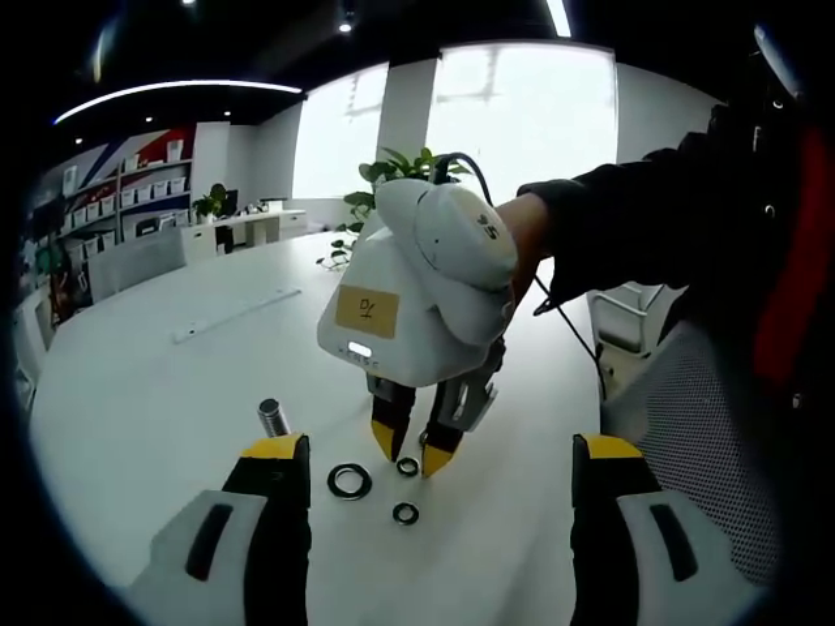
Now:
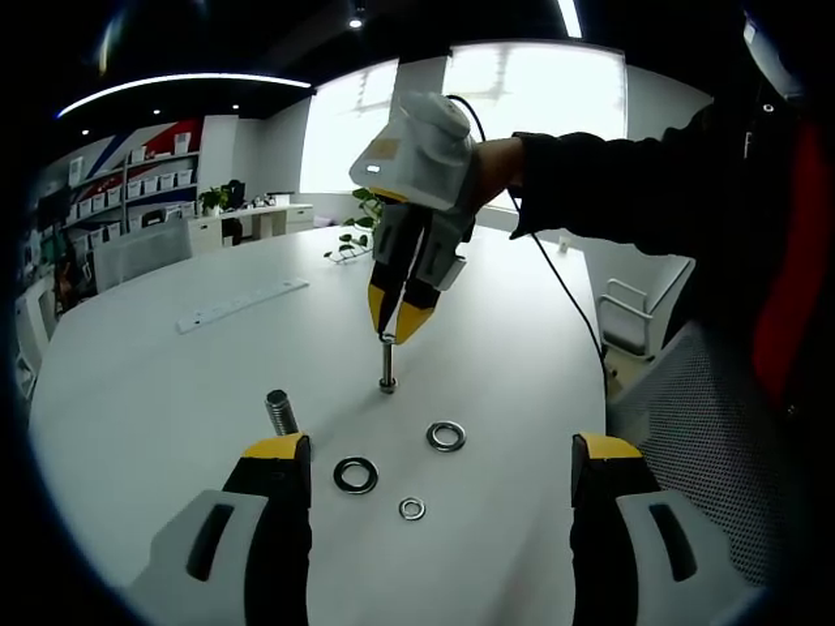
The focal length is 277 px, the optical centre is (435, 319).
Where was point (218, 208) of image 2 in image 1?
[211, 215]
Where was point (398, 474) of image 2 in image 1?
[392, 479]
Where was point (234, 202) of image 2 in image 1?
[227, 209]
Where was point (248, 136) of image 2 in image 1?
[240, 142]
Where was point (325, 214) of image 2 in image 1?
[318, 219]
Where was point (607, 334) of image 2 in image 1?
[602, 333]
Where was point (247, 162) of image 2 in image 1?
[239, 168]
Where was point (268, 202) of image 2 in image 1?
[261, 209]
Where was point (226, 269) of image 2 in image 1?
[220, 277]
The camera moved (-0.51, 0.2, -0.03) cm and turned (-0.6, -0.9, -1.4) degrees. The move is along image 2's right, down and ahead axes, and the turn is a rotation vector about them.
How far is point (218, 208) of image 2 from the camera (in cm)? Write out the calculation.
In image 1: (211, 215)
Lens distortion: too large to triangulate
Depth ≈ 209.3 cm
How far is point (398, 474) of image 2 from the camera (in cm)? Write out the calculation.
In image 1: (392, 479)
Lens distortion: too large to triangulate
Depth ≈ 19.3 cm
